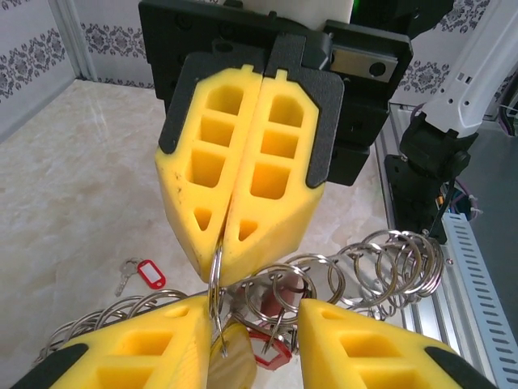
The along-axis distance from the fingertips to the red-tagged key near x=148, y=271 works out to 26 cm.
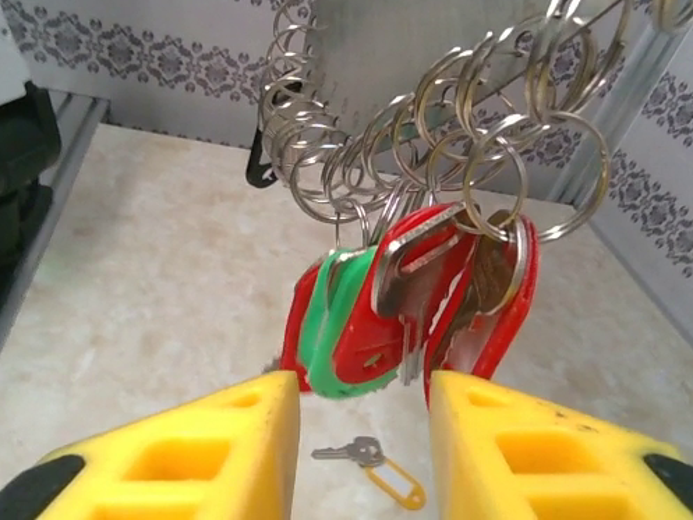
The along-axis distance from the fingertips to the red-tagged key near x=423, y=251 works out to 2 cm.
